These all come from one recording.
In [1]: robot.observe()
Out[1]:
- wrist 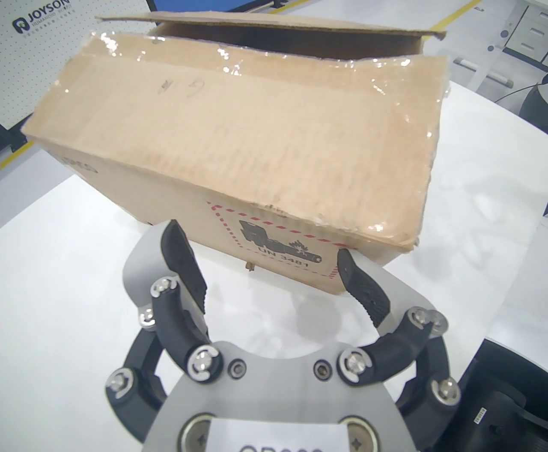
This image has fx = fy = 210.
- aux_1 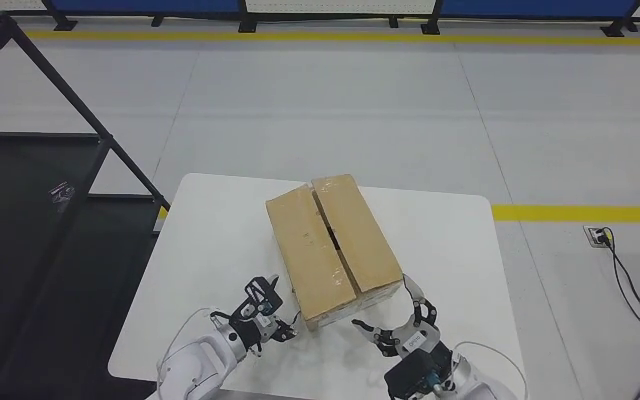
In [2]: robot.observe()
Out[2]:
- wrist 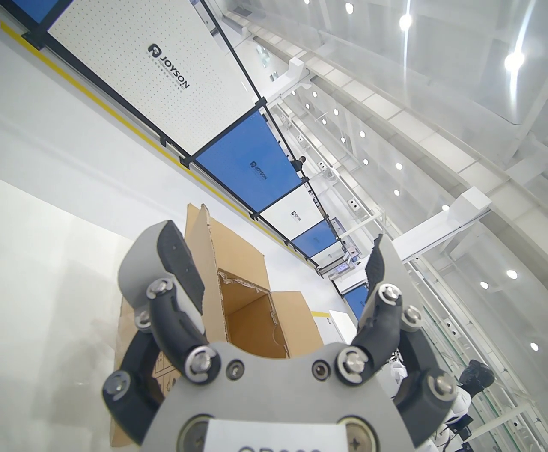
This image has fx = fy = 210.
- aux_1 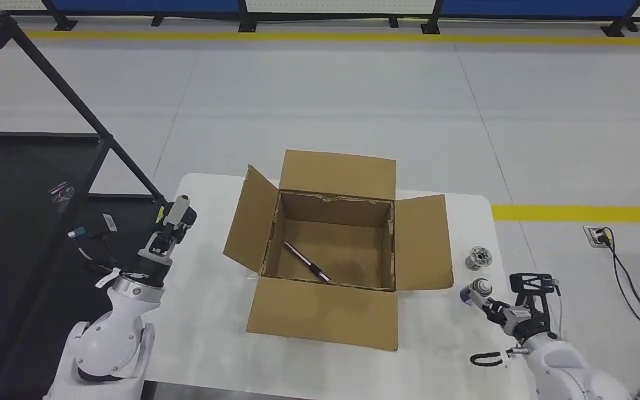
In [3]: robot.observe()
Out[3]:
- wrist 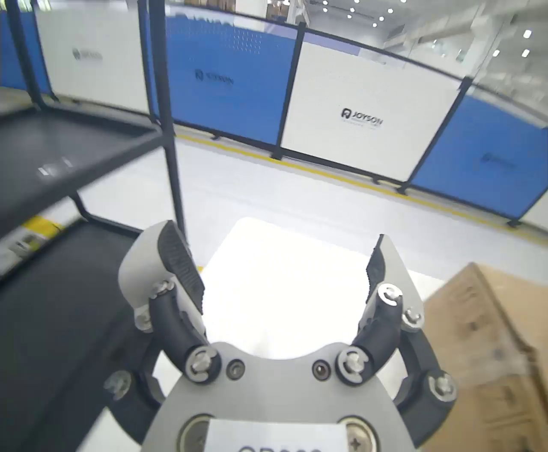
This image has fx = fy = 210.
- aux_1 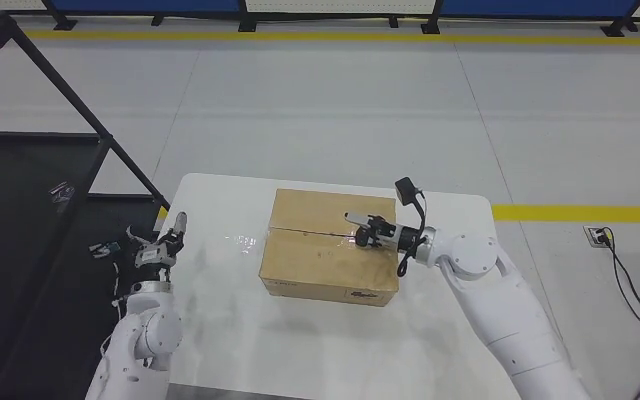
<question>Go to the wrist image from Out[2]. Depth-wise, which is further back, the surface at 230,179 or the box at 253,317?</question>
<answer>The surface at 230,179</answer>
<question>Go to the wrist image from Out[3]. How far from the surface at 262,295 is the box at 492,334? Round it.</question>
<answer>Approx. 29 centimeters</answer>
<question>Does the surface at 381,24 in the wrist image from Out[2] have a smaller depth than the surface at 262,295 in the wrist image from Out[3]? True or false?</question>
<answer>False</answer>
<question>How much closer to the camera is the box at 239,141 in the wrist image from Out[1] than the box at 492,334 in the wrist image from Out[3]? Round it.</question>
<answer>7 centimeters</answer>
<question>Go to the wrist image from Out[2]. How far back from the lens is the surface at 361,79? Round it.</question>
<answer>Approx. 848 centimeters</answer>
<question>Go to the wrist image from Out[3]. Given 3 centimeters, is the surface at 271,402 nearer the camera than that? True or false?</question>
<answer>False</answer>
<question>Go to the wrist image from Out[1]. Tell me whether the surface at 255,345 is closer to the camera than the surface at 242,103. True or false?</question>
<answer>False</answer>
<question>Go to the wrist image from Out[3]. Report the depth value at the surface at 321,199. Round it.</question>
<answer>Approx. 185 centimeters</answer>
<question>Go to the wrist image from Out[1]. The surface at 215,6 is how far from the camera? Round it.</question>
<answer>Approx. 186 centimeters</answer>
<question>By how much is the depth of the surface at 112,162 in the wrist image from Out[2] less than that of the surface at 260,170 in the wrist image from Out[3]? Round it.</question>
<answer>62 centimeters</answer>
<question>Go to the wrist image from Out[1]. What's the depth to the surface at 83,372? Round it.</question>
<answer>Approx. 21 centimeters</answer>
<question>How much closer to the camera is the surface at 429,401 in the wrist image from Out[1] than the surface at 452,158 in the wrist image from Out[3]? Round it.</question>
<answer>194 centimeters</answer>
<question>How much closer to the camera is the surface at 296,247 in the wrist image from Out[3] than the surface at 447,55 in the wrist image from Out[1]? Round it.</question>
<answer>118 centimeters</answer>
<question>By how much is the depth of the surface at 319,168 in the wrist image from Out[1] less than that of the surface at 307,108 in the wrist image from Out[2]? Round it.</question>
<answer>1028 centimeters</answer>
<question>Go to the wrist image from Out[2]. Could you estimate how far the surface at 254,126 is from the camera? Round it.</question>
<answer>Approx. 239 centimeters</answer>
